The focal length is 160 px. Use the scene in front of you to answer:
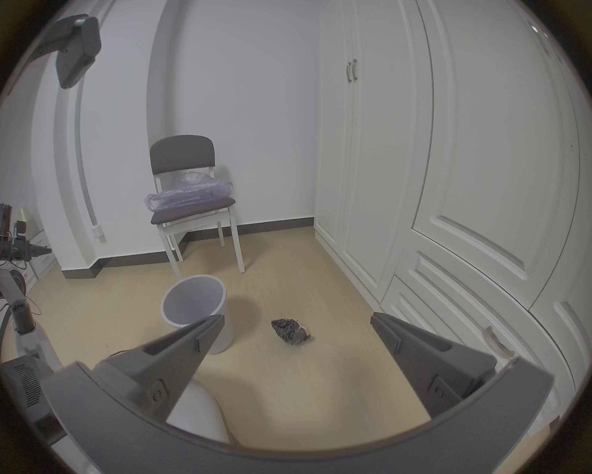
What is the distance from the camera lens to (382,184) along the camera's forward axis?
0.515 m

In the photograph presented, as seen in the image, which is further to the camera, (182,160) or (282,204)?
(282,204)

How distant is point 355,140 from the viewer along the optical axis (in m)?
0.607

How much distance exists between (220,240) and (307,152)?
95.5cm

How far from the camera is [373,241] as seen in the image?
61.3 cm

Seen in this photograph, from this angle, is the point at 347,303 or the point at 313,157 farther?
the point at 313,157

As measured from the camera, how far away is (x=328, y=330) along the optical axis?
23.33 inches

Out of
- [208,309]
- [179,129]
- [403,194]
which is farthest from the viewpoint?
[179,129]

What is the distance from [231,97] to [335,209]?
105.7cm

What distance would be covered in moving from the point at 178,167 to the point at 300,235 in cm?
100.9

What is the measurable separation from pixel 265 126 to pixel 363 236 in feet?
3.320

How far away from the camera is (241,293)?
2.519ft

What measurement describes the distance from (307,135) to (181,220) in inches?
41.69

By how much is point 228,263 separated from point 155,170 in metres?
0.723

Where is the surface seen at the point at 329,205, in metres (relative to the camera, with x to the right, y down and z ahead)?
(0.207, -0.195, 0.947)

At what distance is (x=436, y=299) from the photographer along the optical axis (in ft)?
1.124

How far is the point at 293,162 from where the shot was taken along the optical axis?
1.186 meters

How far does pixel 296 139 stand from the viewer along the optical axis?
1.104 m

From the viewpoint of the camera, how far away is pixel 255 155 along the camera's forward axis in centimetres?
108.4

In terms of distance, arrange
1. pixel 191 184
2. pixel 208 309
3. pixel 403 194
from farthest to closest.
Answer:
pixel 191 184 → pixel 208 309 → pixel 403 194

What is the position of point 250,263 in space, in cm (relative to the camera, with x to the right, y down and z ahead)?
(-29.2, 16.5, 99.4)

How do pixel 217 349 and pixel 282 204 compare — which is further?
pixel 282 204

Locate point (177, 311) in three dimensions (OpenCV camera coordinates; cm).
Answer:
(-43.1, 27.0, 46.9)
